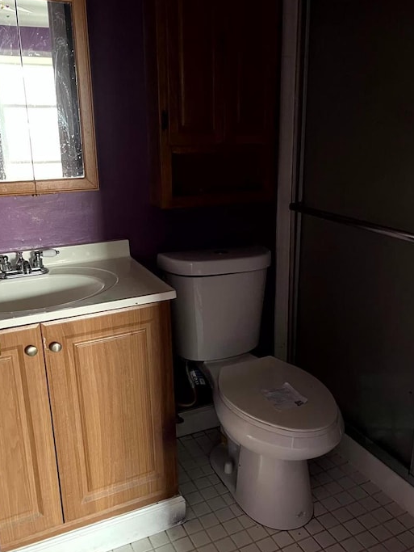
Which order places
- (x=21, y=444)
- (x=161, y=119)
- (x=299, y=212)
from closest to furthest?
(x=21, y=444) → (x=161, y=119) → (x=299, y=212)

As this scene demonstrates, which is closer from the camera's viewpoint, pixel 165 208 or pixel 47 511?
pixel 47 511

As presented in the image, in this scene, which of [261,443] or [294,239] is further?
[294,239]

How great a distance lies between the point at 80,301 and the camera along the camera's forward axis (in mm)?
1459

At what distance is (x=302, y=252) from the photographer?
2.19 m

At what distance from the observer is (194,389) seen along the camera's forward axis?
6.76ft

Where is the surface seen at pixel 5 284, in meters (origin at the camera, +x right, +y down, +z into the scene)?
(-0.65, 0.03, 1.67)

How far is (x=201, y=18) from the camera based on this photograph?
1682 millimetres

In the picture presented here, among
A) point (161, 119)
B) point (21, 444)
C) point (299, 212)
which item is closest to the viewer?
point (21, 444)

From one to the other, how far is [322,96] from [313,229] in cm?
52

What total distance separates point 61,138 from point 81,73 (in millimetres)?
222

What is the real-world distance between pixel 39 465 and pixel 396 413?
120 centimetres

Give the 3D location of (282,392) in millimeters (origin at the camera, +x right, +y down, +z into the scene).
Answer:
(255, 391, 1743)

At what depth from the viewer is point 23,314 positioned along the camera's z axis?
1.38 metres

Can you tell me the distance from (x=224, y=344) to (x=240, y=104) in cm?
88

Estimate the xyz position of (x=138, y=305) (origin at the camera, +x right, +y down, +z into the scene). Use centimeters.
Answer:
(-20, 9, 151)

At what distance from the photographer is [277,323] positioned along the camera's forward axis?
228 cm

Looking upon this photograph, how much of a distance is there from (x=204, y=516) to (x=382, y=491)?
2.16 ft

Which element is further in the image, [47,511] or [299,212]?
[299,212]

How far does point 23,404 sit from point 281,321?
120cm

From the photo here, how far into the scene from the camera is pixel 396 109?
165 centimetres

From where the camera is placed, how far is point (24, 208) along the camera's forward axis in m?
1.73

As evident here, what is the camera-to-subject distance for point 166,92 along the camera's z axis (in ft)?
5.59
